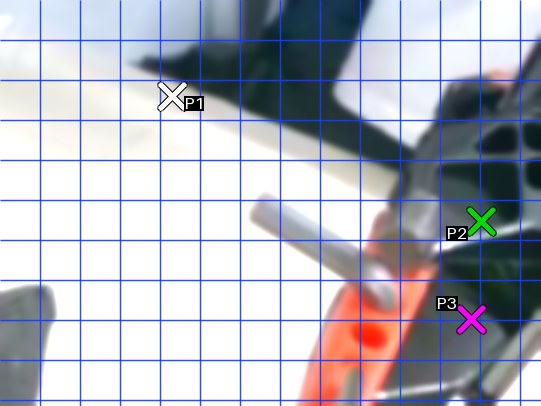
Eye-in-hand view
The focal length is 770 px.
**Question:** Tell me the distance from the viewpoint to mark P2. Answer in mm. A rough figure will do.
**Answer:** 125

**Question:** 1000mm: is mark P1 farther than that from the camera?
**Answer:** nope

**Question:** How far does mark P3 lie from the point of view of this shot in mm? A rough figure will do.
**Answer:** 157

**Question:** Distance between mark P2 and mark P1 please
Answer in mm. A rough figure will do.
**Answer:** 494

